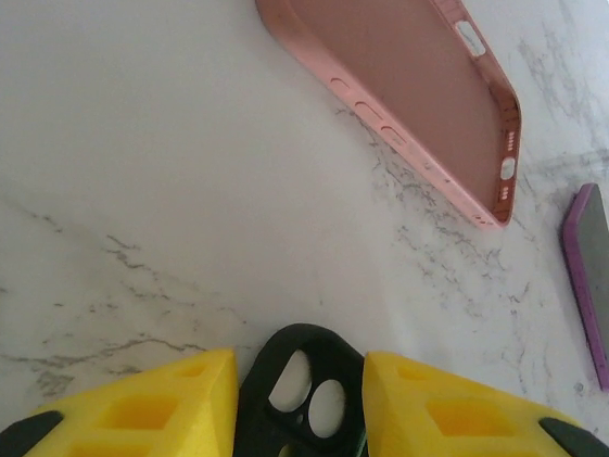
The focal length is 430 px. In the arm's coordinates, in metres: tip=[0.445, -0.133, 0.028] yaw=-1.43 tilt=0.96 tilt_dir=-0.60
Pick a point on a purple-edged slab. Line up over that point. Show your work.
Purple-edged slab: at (597, 292)
Spot straight below the gripper: (271, 367)
Error right in the picture ≈ 0.276 m
Error up in the picture ≈ 0.023 m
Picture right, in the arm's axes = (cos(yaw), sin(yaw)) = (cos(-1.43), sin(-1.43)) = (0.140, -0.990)
Picture up, in the arm's axes = (-sin(yaw), cos(yaw)) = (0.990, 0.140)
Move = error right * picture right + error up * picture up = 0.276 * (0.140, -0.990) + 0.023 * (0.990, 0.140) = (0.061, -0.270) m
Target = tip + move = (0.445, -0.133) + (0.061, -0.270) = (0.506, -0.403) m
Distance to move = sqrt(0.061^2 + (-0.270)^2) = 0.277 m
Lined up before moving (within 0.02 m)? 0.277 >= 0.02, so no
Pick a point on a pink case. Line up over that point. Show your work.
Pink case: at (407, 80)
Spot straight below the gripper: (271, 367)
Error right in the picture ≈ 0.063 m
Error up in the picture ≈ 0.098 m
Picture right, in the arm's axes = (cos(yaw), sin(yaw)) = (cos(-1.43), sin(-1.43)) = (0.140, -0.990)
Picture up, in the arm's axes = (-sin(yaw), cos(yaw)) = (0.990, 0.140)
Move = error right * picture right + error up * picture up = 0.063 * (0.140, -0.990) + 0.098 * (0.990, 0.140) = (0.106, -0.049) m
Target = tip + move = (0.445, -0.133) + (0.106, -0.049) = (0.551, -0.182) m
Distance to move = sqrt(0.106^2 + (-0.049)^2) = 0.117 m
Lined up before moving (within 0.02 m)? 0.117 >= 0.02, so no
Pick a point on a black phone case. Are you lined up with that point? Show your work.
Black phone case: at (296, 422)
Spot straight below the gripper: (271, 367)
Error right in the picture ≈ 0.011 m
Error up in the picture ≈ -0.016 m
Picture right, in the arm's axes = (cos(yaw), sin(yaw)) = (cos(-1.43), sin(-1.43)) = (0.140, -0.990)
Picture up, in the arm's axes = (-sin(yaw), cos(yaw)) = (0.990, 0.140)
Move = error right * picture right + error up * picture up = 0.011 * (0.140, -0.990) + (-0.016) * (0.990, 0.140) = (-0.014, -0.013) m
Target = tip + move = (0.445, -0.133) + (-0.014, -0.013) = (0.431, -0.146) m
Distance to move = sqrt((-0.014)^2 + (-0.013)^2) = 0.019 m
Lined up (within 0.02 m)? 0.019 < 0.02, so yes
